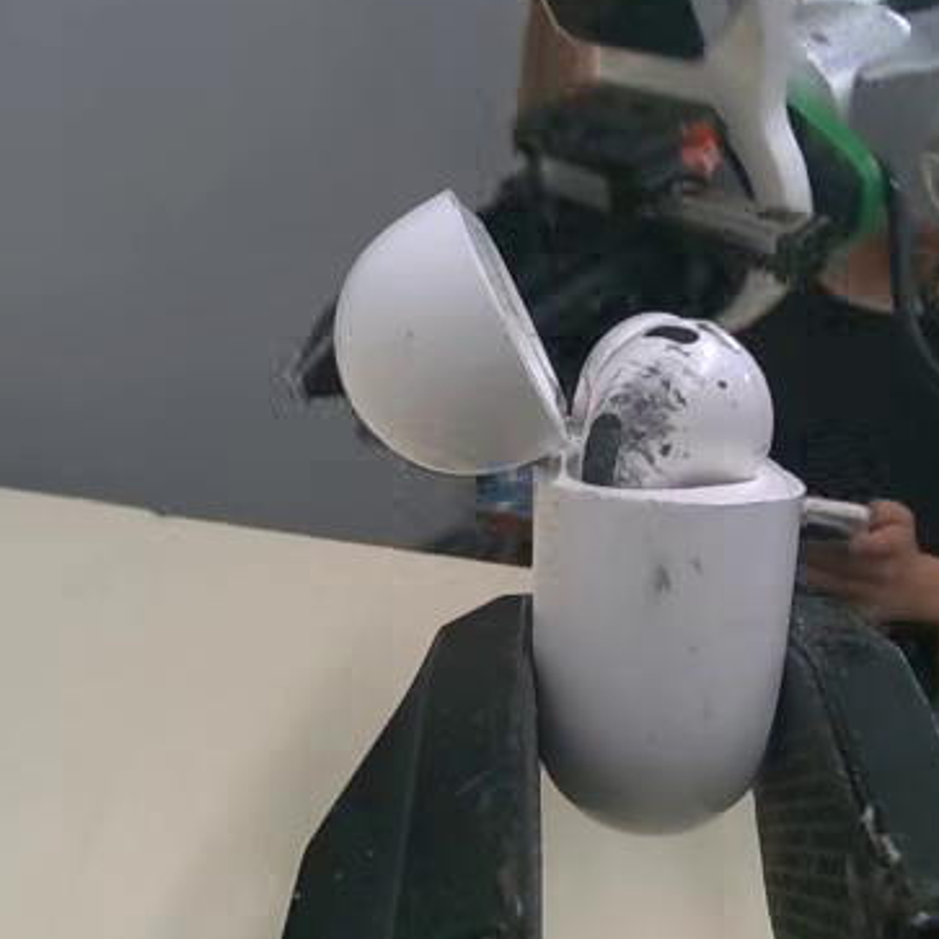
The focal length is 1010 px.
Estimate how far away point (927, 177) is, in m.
0.273
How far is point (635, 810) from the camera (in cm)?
8.1
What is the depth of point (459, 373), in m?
0.075
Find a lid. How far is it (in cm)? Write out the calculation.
Location: (446, 373)
Opposite edges: (383, 234), (492, 472)
Size in the image = √((492 - 383)² + (472 - 234)²) = 262 px
Physical size ≈ 2.1 cm
Depth = focal length × physical size / size in the image = 1010 × 2.1 / 262 = 8.1 cm
